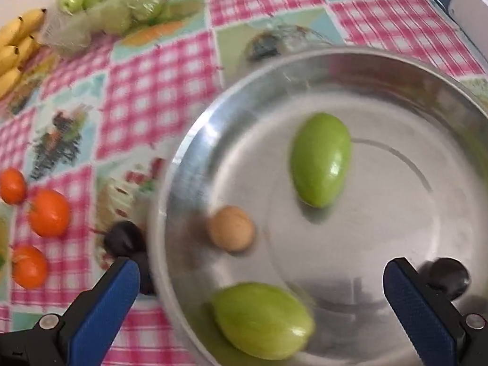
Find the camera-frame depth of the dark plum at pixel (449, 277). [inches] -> about 5.0in
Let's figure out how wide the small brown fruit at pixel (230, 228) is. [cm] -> about 2.6cm
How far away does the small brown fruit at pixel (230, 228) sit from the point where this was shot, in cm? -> about 16.2cm
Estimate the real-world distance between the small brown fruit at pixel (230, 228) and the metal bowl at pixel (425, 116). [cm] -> about 15.7cm
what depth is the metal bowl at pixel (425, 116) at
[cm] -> about 18.3cm
